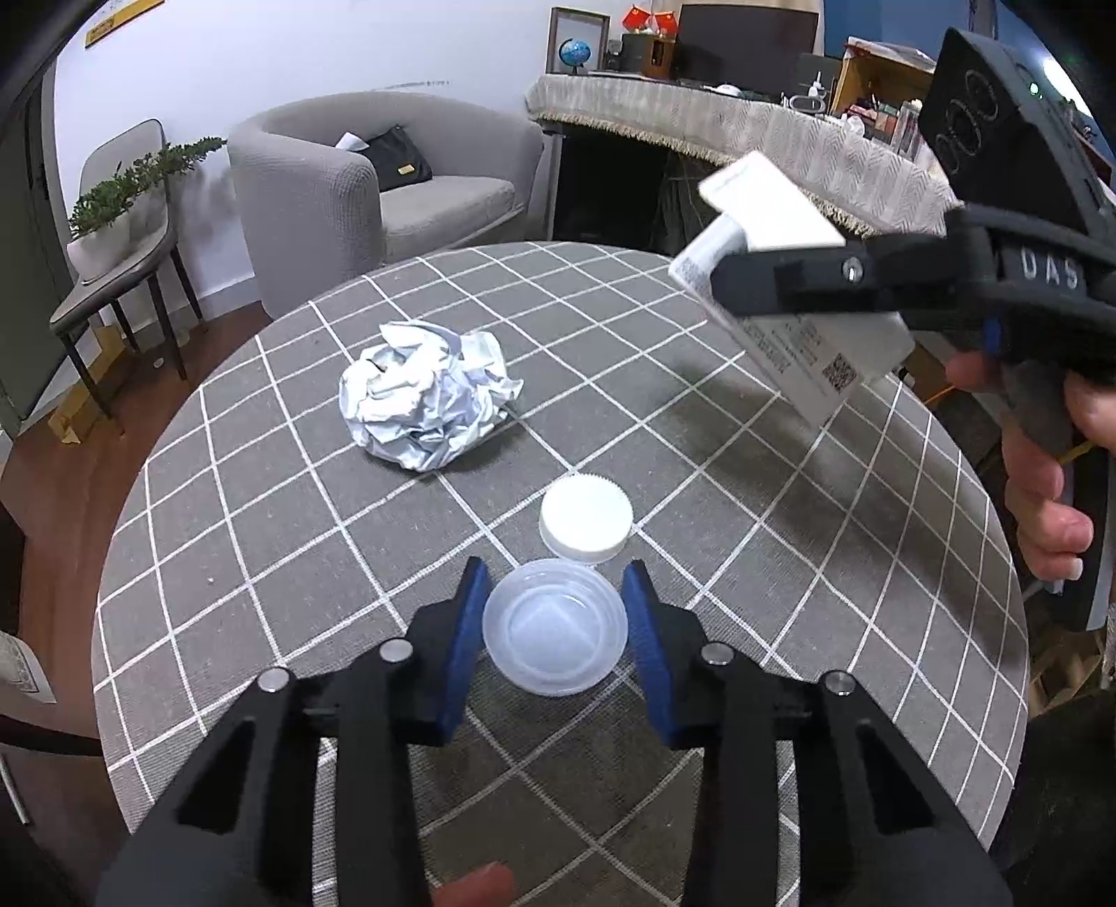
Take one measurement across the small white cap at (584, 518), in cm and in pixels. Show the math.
Actual size: about 3.0 cm
Opposite edges: (540, 508), (631, 529)
Size in the image = sqrt((631 - 540)^2 + (529 - 508)^2) = 93 px
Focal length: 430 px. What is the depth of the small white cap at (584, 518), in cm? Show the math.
Depth = focal length * actual size / size in the image = 430 * 3.0 / 93 = 13.9 cm
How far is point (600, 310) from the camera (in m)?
0.236
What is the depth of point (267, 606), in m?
0.111
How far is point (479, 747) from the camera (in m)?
0.095
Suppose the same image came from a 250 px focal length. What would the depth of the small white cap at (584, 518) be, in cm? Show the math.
Depth = focal length * actual size / size in the image = 250 * 3.0 / 93 = 8.1 cm
